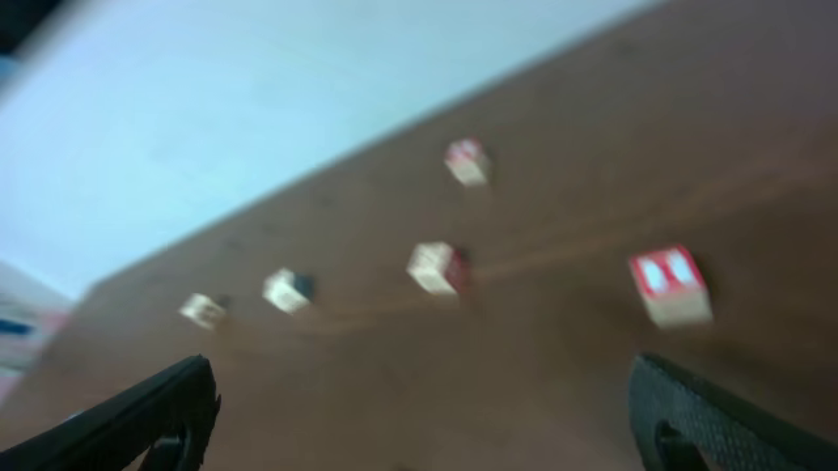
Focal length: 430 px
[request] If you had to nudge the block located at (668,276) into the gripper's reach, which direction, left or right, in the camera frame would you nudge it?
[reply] Left.
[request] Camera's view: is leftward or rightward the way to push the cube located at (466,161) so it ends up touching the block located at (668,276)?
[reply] Rightward.
